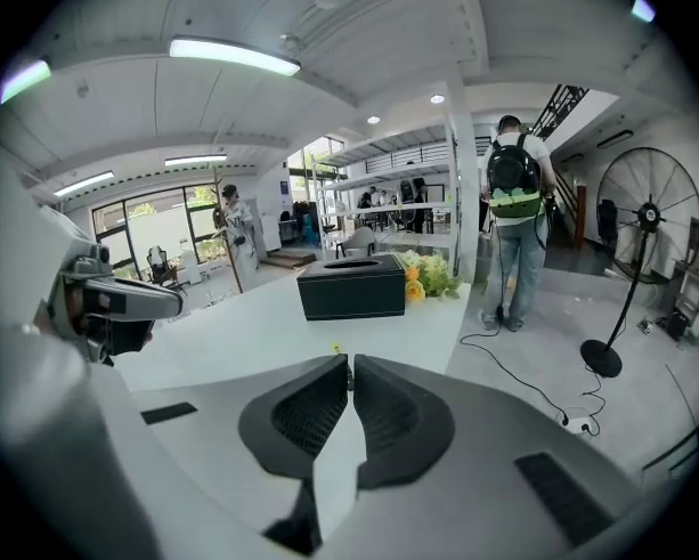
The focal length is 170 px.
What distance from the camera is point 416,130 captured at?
1.373 metres

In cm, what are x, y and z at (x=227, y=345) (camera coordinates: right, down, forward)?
(-23.4, 12.5, 28.2)

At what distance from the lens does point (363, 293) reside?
0.305 meters

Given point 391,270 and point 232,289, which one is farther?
point 232,289

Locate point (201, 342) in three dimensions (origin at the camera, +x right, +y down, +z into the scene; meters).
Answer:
(-0.311, 0.132, 0.289)

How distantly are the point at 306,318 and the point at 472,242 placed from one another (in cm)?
215.0

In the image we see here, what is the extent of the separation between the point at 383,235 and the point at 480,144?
6715 mm

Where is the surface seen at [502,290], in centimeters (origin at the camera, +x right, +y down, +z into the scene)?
(121.6, 8.8, 109.6)

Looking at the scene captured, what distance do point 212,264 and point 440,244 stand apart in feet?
16.674

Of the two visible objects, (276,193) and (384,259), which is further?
(276,193)

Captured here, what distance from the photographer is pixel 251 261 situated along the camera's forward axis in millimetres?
2142

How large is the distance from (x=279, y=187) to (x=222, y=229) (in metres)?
4.132

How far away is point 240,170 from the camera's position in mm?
3875

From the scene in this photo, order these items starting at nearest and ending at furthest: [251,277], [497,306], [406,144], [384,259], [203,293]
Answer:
[384,259] → [497,306] → [406,144] → [251,277] → [203,293]

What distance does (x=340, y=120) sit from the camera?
228.1cm

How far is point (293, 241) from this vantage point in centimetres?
536.5

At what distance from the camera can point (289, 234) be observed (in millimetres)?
5211

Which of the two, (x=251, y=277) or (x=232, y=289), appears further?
(x=232, y=289)

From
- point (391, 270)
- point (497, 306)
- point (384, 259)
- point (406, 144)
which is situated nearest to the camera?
point (391, 270)

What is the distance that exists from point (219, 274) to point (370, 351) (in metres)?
5.039

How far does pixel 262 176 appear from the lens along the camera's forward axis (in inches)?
166.15

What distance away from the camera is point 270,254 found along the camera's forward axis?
4630 millimetres

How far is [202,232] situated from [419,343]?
5.682 metres
